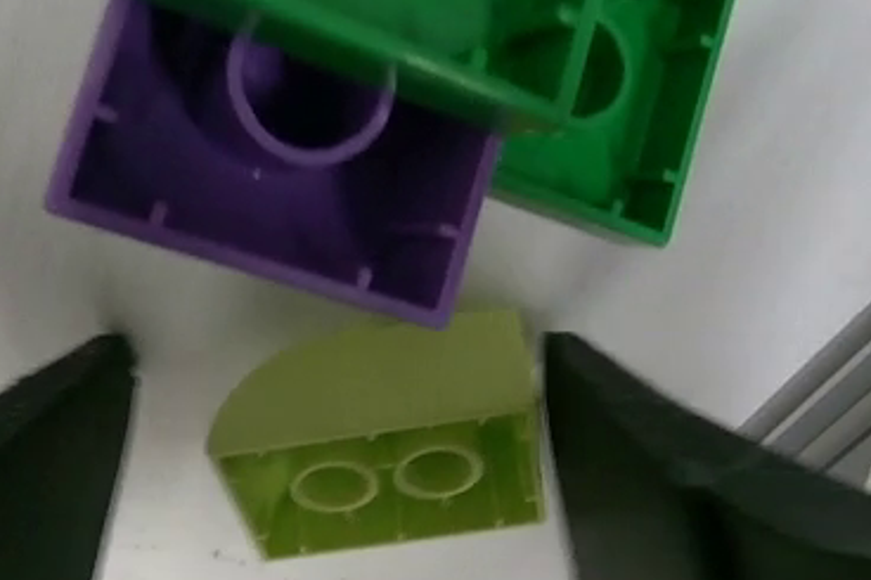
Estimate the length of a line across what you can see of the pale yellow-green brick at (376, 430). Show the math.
True size ≈ 3.7 cm
Edge pixels: (362, 325), (393, 543)
Size in the image = sqrt((393 - 362)^2 + (543 - 325)^2) = 220 px
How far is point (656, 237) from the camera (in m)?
0.101
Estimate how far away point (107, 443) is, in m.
0.135
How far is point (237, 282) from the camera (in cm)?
14.1
